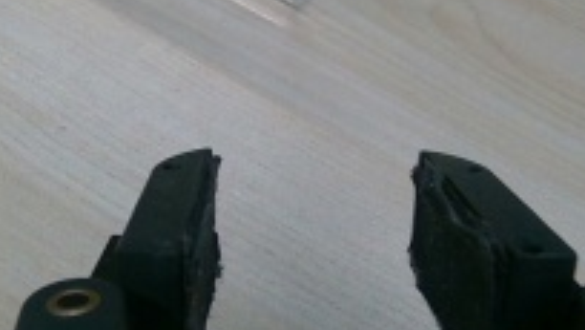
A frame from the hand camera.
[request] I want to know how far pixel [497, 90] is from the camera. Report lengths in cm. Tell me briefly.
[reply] The z-distance from the camera to pixel [497, 90] is 18.7 cm.
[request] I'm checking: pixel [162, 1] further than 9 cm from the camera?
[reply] yes
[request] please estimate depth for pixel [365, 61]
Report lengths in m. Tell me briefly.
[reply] Measured from the camera, pixel [365, 61] is 0.185 m away.
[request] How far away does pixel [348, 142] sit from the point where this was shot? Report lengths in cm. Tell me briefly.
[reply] Relative to the camera, pixel [348, 142] sits at a depth of 17.1 cm.
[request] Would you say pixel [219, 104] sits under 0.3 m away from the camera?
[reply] yes
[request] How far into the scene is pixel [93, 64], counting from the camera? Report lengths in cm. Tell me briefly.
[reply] The camera sees pixel [93, 64] at a depth of 17.1 cm.
